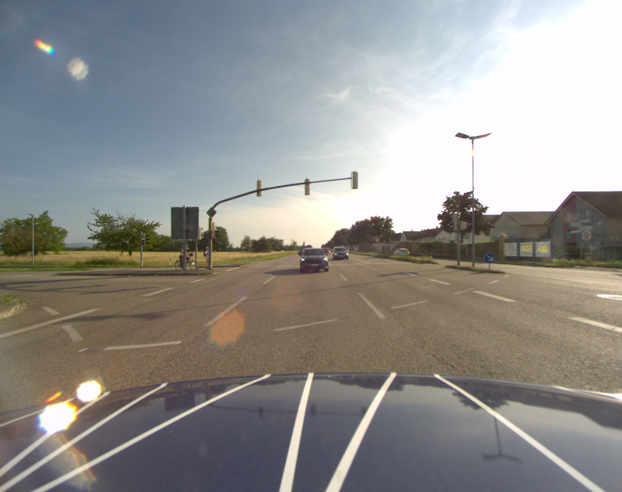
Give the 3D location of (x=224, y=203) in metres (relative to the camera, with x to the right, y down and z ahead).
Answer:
(-6.11, -2.99, 17.27)

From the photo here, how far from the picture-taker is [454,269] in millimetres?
15816

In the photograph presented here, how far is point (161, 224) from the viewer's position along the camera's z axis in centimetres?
4234

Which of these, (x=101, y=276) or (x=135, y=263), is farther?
(x=135, y=263)

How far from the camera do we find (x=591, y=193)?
3892 cm

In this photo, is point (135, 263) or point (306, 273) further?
point (135, 263)

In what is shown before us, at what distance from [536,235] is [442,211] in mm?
23639

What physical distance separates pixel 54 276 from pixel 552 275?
31.0 metres

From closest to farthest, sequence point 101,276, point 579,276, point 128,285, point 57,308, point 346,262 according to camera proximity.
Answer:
point 57,308
point 128,285
point 579,276
point 101,276
point 346,262

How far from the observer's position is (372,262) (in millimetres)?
24993

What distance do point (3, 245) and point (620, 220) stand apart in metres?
83.8

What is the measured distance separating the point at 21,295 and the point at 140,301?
247 inches

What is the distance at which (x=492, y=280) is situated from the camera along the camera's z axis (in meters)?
10.9

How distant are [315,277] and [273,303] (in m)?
6.36

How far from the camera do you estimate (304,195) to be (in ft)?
57.4

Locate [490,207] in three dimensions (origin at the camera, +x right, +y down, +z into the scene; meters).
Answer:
(30.56, -6.51, 41.56)

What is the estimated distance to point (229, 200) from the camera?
56.7 ft

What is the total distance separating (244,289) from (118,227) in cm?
3673

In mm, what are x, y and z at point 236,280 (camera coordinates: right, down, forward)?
(-4016, 1868, 13212)

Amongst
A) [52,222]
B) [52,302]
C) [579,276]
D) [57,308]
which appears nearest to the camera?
[57,308]

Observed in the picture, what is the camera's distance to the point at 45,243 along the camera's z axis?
3329cm

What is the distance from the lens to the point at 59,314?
667 cm

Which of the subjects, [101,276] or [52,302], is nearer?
[52,302]
